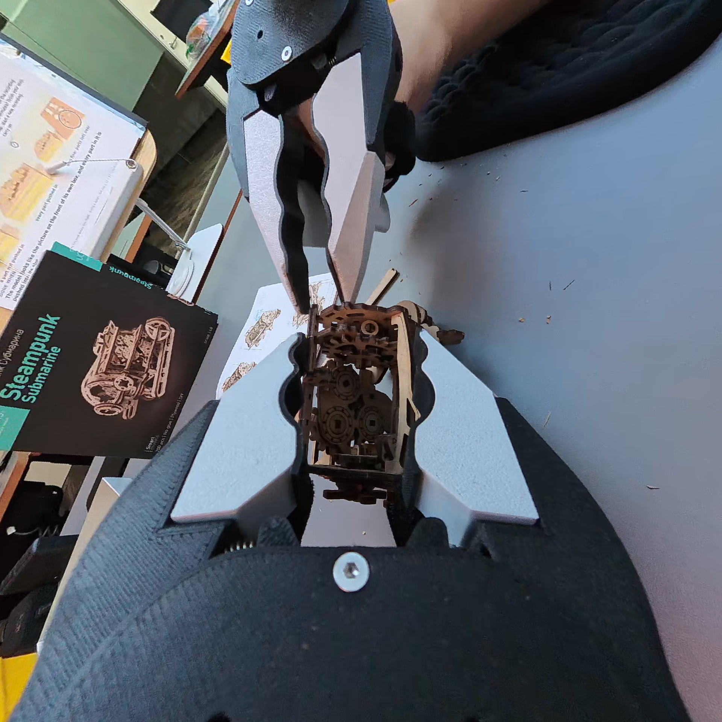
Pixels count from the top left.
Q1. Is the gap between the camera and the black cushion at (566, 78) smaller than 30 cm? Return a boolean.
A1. true

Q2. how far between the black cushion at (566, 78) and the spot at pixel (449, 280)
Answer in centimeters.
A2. 12.7 cm

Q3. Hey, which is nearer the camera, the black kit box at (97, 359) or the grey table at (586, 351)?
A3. the grey table

